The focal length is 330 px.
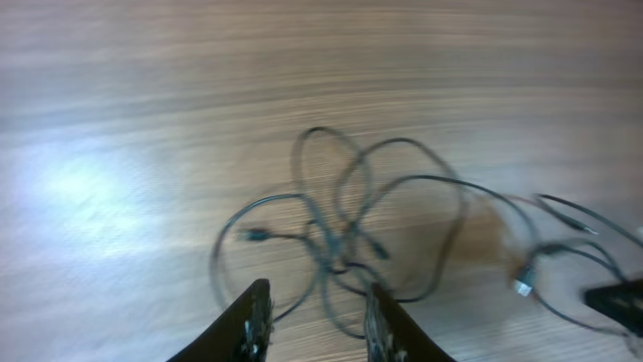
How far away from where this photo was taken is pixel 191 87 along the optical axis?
317 millimetres

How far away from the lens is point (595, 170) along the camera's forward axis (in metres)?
0.42

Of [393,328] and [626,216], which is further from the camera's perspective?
[626,216]

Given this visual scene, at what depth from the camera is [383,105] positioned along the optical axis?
36.1 cm

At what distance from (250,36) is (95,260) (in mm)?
259

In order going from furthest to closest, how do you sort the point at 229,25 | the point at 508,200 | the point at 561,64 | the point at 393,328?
1. the point at 561,64
2. the point at 508,200
3. the point at 229,25
4. the point at 393,328

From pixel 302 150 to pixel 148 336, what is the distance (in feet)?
0.74

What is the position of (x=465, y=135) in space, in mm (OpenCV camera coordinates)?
(169, -55, 382)

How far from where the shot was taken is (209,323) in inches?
12.04

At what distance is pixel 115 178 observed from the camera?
0.972 feet

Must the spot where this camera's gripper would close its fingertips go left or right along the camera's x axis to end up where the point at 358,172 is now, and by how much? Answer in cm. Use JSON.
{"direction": "right", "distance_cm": 3.9}

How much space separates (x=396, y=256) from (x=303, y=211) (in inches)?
4.43

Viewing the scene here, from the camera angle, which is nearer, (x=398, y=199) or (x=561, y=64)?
(x=398, y=199)

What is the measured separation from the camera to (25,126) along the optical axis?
11.16 inches

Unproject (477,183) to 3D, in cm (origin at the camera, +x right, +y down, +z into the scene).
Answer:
(18.3, 0.2, 38.2)

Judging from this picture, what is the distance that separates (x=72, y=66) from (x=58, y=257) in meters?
0.17

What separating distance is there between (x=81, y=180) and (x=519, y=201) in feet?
1.54

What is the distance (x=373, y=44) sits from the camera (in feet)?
1.19

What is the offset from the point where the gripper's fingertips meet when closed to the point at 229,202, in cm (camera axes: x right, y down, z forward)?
(-8.9, -1.4, 22.2)

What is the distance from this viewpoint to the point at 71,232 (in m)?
0.28

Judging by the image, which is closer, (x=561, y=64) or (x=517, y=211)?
(x=517, y=211)

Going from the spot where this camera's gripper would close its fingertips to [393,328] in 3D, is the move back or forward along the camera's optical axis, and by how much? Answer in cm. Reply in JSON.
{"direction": "back", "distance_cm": 3.0}

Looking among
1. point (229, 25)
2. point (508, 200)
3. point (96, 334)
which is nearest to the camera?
point (96, 334)

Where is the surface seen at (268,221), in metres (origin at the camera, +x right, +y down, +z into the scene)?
(-0.053, 0.040, 0.325)

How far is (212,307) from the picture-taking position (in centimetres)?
30.7

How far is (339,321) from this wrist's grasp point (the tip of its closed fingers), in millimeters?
263

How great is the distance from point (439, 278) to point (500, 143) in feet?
0.59
